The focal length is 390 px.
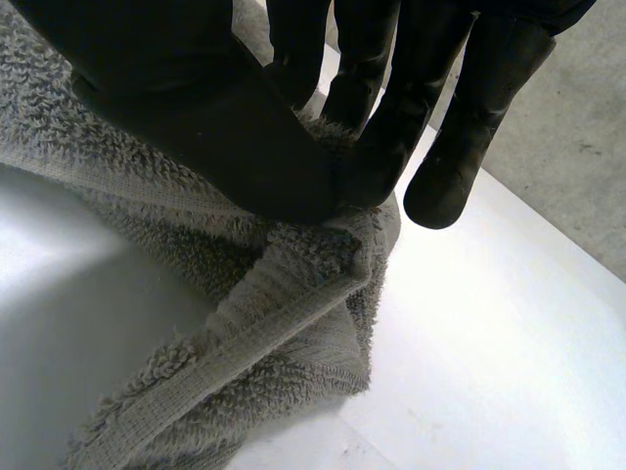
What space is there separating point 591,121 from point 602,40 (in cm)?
10.0

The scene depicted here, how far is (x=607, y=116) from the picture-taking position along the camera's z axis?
50.8 centimetres

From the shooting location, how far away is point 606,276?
544 millimetres

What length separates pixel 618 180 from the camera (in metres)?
0.528

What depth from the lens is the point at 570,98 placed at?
51.7cm

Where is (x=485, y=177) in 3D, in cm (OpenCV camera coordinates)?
(25.9, -7.9, 56.4)

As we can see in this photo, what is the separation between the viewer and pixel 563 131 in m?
0.535

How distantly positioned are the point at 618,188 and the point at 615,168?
2.9 centimetres

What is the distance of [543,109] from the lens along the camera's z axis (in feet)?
1.755

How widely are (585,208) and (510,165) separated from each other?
0.397ft

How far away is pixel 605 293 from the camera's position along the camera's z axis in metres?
0.500

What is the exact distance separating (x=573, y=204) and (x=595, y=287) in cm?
13.1

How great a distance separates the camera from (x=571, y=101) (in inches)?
20.41

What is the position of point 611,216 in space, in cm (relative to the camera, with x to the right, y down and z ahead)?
(43.5, -2.1, 54.9)
